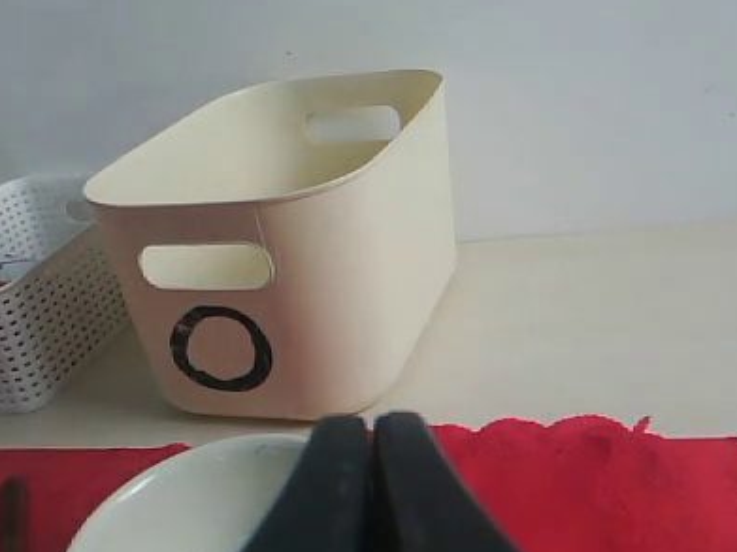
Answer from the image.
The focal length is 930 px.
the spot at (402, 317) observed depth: 0.480 m.
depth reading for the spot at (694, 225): 0.612 m.
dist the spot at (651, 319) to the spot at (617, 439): 0.146 m.
